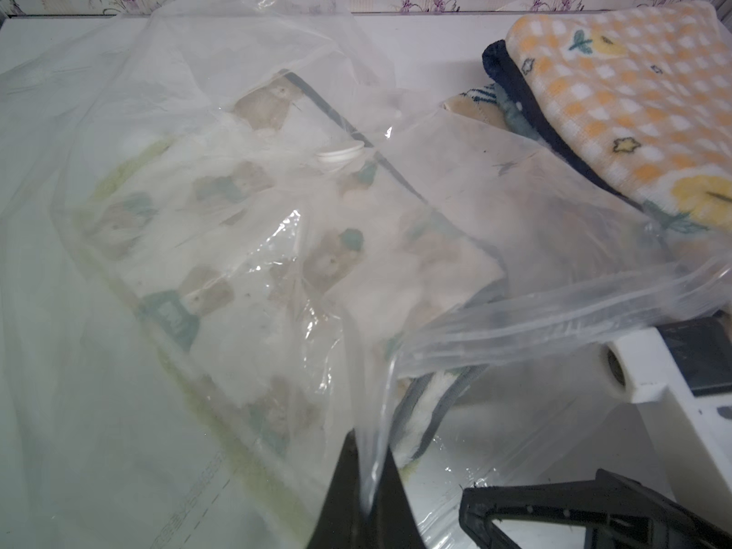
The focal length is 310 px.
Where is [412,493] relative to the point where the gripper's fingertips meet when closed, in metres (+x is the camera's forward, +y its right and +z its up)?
(0.136, 0.034, -0.104)

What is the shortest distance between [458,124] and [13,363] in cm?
45.4

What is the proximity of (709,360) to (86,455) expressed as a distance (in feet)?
1.211

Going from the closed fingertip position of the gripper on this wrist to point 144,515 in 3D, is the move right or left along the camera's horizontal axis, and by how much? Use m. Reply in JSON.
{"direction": "left", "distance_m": 0.155}

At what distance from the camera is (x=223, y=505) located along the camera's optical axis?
0.724ft

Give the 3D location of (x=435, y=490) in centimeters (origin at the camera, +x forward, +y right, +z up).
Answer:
(23.3, 5.2, -15.2)

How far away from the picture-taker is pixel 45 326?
258 mm

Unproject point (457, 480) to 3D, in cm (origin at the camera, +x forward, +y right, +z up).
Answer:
(23.6, 7.0, -14.7)

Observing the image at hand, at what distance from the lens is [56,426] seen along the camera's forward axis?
0.765ft

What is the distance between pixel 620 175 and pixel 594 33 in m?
0.155

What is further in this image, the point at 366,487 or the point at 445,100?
the point at 445,100

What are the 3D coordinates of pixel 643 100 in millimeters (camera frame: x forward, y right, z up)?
(245, 224, 132)

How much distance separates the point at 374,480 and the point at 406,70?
1.501 feet

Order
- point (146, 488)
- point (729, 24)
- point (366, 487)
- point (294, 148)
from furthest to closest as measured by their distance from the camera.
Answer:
point (729, 24) → point (294, 148) → point (146, 488) → point (366, 487)

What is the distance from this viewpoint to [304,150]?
29.6 cm

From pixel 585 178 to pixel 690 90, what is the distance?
124mm

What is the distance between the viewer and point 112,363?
0.250m

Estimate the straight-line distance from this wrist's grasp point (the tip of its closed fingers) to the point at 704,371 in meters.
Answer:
0.134

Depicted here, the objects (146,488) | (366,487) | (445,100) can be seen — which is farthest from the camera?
(445,100)

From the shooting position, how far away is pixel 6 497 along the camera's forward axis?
0.217 m

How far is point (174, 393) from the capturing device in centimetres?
24.3

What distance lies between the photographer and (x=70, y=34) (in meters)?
0.407

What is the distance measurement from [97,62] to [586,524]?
603 mm

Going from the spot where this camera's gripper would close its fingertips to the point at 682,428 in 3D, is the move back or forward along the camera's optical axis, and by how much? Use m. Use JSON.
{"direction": "forward", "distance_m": 0.019}

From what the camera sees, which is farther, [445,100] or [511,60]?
[445,100]

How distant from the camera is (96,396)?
0.241 m

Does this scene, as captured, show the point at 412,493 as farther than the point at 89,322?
No
